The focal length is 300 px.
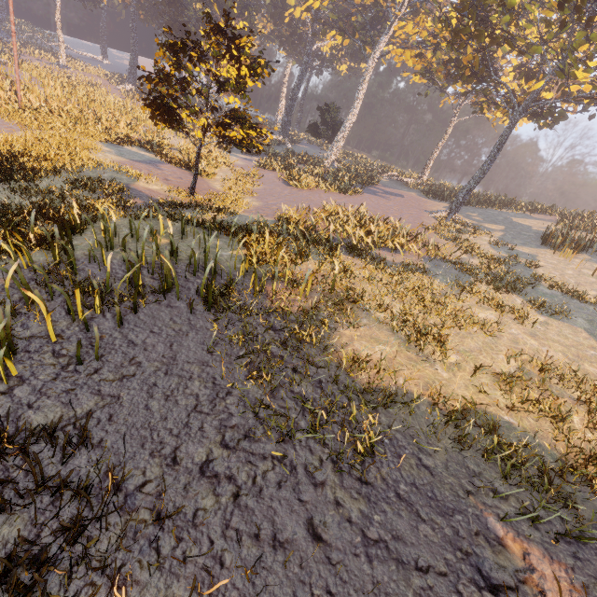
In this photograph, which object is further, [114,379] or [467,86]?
[467,86]

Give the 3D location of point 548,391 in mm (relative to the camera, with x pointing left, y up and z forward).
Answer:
(-5447, -2026, 6516)

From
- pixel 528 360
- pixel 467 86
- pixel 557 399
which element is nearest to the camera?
pixel 557 399

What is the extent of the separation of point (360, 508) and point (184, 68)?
1663 cm

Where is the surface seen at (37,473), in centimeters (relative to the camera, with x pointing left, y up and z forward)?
(302, -203, 346)

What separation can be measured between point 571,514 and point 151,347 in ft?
23.0

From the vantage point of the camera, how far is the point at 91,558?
2.94 m

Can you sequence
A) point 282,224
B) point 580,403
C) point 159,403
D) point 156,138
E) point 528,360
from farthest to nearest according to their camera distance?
point 156,138, point 282,224, point 528,360, point 580,403, point 159,403

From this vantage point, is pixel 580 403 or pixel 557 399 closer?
pixel 557 399

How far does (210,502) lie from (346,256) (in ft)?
31.4

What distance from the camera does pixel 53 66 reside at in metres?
45.5

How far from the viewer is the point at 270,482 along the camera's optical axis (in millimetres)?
3865

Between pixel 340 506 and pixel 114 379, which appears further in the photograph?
pixel 114 379

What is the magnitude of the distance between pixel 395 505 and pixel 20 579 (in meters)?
3.97

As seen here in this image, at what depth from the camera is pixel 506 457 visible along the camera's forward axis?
4.65 metres

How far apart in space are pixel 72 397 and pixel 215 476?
245 cm

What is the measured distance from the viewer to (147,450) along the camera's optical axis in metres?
3.93

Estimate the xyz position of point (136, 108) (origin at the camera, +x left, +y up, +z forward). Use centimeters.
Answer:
(1789, 2099, 3300)

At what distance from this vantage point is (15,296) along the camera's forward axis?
5949mm

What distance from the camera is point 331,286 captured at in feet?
28.4

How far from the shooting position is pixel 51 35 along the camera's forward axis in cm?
7400

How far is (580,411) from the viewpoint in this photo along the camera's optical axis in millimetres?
6086

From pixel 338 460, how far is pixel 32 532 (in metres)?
3.51
